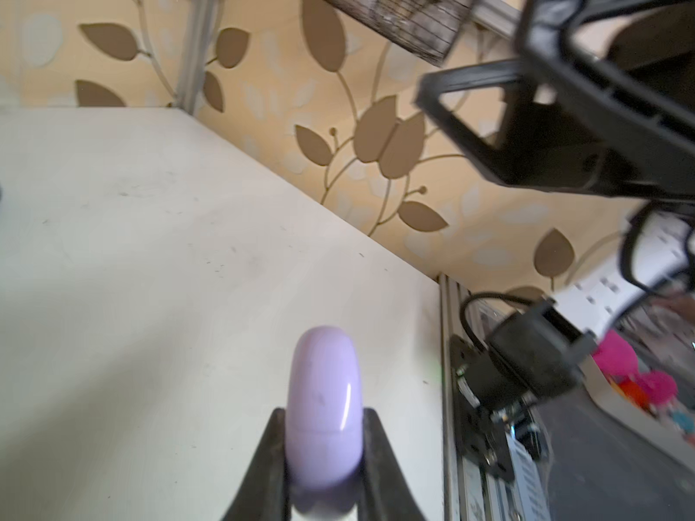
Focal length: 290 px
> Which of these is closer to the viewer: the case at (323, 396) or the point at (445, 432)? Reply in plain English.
It looks like the case at (323, 396) is nearer.
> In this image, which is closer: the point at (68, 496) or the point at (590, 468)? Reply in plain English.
The point at (68, 496), it seems.
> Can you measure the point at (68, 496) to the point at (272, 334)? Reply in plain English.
Approximately 18.9 centimeters.
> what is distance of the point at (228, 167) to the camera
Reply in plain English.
About 55.2 centimeters.
